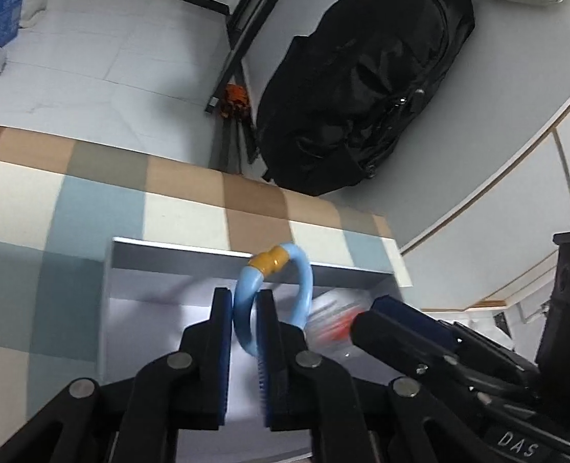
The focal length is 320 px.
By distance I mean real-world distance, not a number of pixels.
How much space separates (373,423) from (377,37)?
440 millimetres

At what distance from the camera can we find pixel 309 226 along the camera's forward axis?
11.40 inches

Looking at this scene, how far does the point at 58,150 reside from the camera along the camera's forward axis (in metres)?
0.181

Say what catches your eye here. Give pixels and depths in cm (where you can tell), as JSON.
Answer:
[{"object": "badge", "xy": [332, 324]}, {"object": "black backpack", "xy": [370, 79], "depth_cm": 38.1}, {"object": "grey tray", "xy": [181, 255], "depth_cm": 13.5}, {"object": "light blue ring bracelet", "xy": [306, 278]}]

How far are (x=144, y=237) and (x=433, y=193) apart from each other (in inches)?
15.75

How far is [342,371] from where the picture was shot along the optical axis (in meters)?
0.075

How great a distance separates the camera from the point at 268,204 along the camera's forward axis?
27.7 centimetres

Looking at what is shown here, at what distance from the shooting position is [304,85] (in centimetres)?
46.7

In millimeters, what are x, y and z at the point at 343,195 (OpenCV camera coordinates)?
(115, -69, 600)

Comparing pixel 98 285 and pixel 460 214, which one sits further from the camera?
pixel 460 214

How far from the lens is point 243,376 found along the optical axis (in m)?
0.172

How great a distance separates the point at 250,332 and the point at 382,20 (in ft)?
1.422

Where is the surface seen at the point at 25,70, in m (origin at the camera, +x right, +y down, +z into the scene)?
(-0.833, -0.535, 0.666)

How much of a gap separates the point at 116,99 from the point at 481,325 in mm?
1763

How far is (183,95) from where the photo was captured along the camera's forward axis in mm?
1040

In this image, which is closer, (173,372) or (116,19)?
(173,372)

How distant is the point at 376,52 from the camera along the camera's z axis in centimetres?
36.0

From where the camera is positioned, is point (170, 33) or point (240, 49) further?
point (170, 33)
